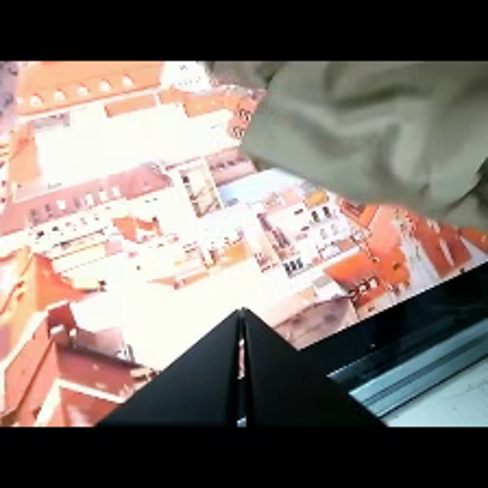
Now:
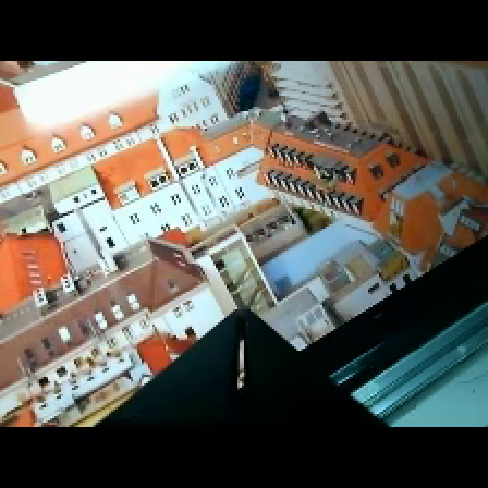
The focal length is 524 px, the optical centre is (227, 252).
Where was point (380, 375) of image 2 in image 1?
[366, 385]
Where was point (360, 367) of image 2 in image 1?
[348, 374]
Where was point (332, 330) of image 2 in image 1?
[324, 335]
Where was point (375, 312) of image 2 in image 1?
[364, 326]
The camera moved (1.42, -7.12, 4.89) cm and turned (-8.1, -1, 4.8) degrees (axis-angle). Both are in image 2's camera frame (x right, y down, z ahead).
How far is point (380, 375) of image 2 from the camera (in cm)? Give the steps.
Match in image 1: (366, 385)
Lens distortion: small
Without the rotation = (366, 385) rotated by (8.1, 1, -4.8) degrees = (380, 297)
Shift in y = 297 - 375 = -78 px
Pixels from centre = 297 - 252 = 45 px
Depth = (focal length * move down - pixels from centre * move ahead) / shift = (524 * (-7.12) - 45 * 4.89) / (-78) = (-3730.88 - 220.05) / (-78) = -3950.93 / (-78) = 50.7 cm
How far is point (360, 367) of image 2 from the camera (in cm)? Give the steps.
Match in image 1: (348, 374)
Lens distortion: small
Without the rotation = (348, 374) rotated by (8.1, 1, -4.8) degrees = (362, 288)
Shift in y = 288 - 367 = -79 px
Pixels from centre = 288 - 252 = 36 px
Depth = (focal length * move down - pixels from centre * move ahead) / shift = (524 * (-7.12) - 36 * 4.89) / (-79) = (-3730.88 - 176.04) / (-79) = -3906.92 / (-79) = 49.5 cm
